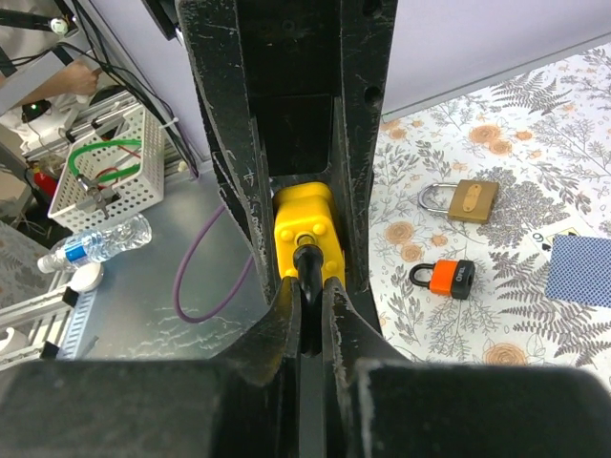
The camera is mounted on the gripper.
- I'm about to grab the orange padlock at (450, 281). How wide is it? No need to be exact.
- 4 centimetres.
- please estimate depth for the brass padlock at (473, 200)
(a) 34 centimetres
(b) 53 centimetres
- (b)
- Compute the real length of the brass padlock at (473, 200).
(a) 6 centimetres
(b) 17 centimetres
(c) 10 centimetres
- (c)
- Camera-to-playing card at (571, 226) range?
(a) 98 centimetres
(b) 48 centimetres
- (b)
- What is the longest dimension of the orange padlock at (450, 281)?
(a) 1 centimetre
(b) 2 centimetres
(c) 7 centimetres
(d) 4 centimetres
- (c)
